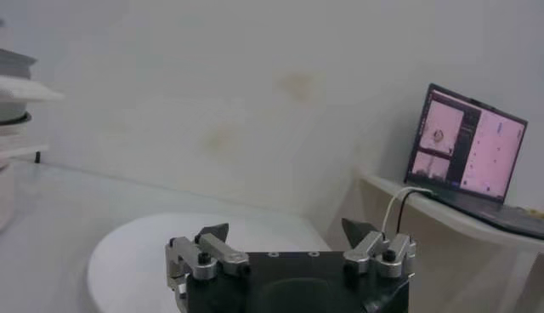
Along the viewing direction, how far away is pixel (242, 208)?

About 662 millimeters.

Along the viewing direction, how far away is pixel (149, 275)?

About 356 millimeters.

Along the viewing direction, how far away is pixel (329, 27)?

About 665 millimeters.

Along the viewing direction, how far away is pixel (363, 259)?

About 150 millimeters.

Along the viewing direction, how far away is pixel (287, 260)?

About 156 millimeters.

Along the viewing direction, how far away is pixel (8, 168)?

About 335 millimeters.

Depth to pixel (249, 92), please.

About 646 millimeters.

